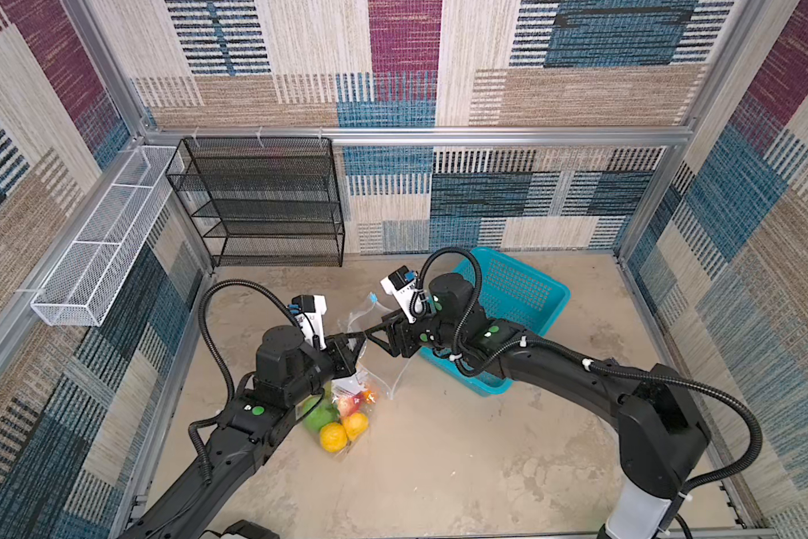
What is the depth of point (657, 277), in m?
1.117
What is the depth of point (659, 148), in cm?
101.8
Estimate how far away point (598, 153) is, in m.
1.029
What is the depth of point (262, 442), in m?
0.546
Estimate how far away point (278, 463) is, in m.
0.871
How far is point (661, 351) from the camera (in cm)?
108.5
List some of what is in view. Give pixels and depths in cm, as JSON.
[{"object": "yellow toy pear", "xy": [333, 435], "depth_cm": 85.2}, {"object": "yellow toy lemon", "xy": [356, 424], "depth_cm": 87.7}, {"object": "black wire mesh shelf", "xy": [254, 201], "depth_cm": 112.2}]
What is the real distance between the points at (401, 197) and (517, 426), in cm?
62.1
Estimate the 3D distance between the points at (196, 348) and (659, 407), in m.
0.972
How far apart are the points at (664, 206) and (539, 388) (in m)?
0.566
